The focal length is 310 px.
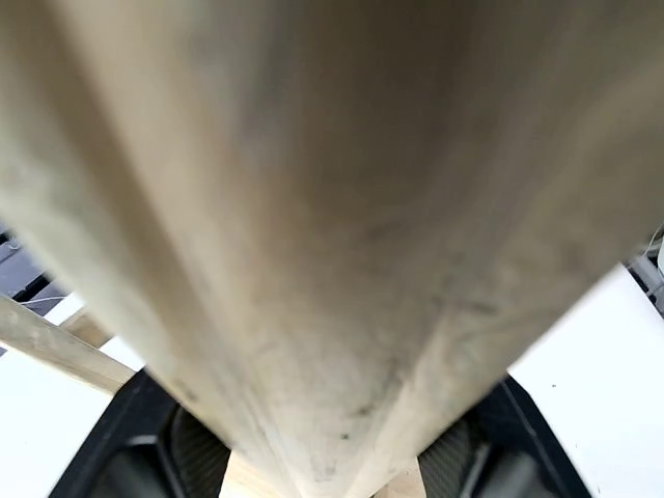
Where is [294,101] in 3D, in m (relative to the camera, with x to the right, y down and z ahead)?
(-0.006, -0.027, 0.051)

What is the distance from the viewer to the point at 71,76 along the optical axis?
65 millimetres

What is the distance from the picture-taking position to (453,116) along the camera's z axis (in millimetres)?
44

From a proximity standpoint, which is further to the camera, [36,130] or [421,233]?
[36,130]

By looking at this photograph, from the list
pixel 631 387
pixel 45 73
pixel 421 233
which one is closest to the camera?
pixel 421 233

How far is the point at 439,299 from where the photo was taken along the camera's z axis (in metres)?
0.047

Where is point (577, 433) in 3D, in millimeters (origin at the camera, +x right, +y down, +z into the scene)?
(175, 115, 223)

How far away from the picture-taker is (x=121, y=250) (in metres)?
0.058

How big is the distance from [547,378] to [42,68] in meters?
0.331

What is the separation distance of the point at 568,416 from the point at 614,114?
25.6 centimetres

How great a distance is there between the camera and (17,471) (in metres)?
0.262

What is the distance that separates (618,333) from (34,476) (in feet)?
1.689

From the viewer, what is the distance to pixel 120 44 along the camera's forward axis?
0.060 m

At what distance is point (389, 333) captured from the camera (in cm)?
4.7

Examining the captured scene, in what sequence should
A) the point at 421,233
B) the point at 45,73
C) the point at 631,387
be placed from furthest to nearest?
the point at 631,387
the point at 45,73
the point at 421,233

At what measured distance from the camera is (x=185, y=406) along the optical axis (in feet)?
0.180

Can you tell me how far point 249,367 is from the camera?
52 mm

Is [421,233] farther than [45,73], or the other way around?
[45,73]

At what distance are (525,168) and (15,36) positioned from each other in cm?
10.5

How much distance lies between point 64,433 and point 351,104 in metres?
0.384

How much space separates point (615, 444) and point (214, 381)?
28.5cm

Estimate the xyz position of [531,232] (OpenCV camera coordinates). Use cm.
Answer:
(3.2, -0.6, 5.0)
